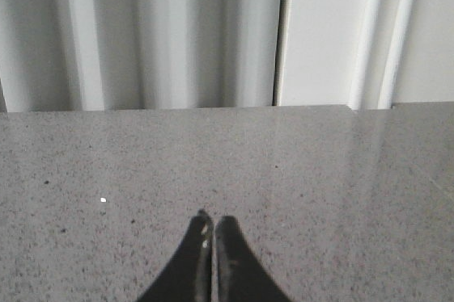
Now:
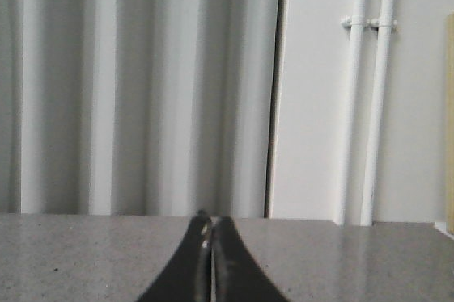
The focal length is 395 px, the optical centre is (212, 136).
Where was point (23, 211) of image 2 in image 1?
[8, 110]
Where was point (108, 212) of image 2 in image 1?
[102, 107]
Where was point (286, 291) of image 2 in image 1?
[298, 197]
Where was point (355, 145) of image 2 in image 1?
[381, 18]
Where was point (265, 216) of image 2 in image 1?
[273, 103]
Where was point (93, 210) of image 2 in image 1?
[85, 103]
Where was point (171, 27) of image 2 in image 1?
out of view
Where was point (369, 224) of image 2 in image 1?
[388, 106]
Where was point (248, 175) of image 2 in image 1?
[254, 59]
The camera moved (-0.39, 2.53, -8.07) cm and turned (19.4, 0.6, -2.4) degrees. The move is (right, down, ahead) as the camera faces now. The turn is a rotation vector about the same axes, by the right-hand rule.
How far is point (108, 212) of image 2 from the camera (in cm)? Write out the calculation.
Match in image 1: (102, 107)
Lens distortion: small
Corrected for the turn = (102, 107) rotated by (-19.4, -0.6, 2.4) degrees = (92, 238)
Parallax in y = 238 − 212 = 26 px
Pixels from centre = 238 − 136 = 102 px
Depth = (focal length × move down − pixels from centre × move ahead) ÷ parallax = (395 × 2.53 − 102 × (-8.07)) ÷ 26 = (999.35 − (-823.14)) ÷ 26 = 1822.49 ÷ 26 = 70.1 cm
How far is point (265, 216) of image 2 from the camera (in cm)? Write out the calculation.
Match in image 1: (273, 103)
Lens distortion: small
Corrected for the turn = (273, 103) rotated by (-19.4, -0.6, 2.4) degrees = (269, 242)
Parallax in y = 242 − 216 = 26 px
Pixels from centre = 242 − 136 = 106 px
Depth = (focal length × move down − pixels from centre × move ahead) ÷ parallax = (395 × 2.53 − 106 × (-8.07)) ÷ 26 = (999.35 − (-855.42)) ÷ 26 = 1854.77 ÷ 26 = 71.3 cm
